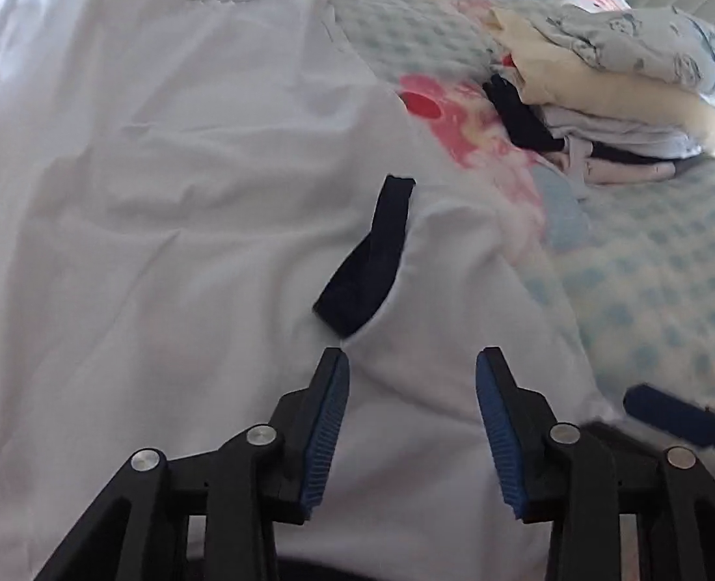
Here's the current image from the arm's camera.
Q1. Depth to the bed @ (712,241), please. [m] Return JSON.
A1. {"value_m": 0.224}

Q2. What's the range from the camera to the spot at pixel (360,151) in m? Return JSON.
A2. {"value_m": 0.199}

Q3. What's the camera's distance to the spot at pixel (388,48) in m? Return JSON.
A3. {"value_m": 0.270}

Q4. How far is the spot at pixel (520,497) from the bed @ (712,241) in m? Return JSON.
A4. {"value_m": 0.304}

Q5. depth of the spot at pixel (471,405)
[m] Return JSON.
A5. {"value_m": 0.145}

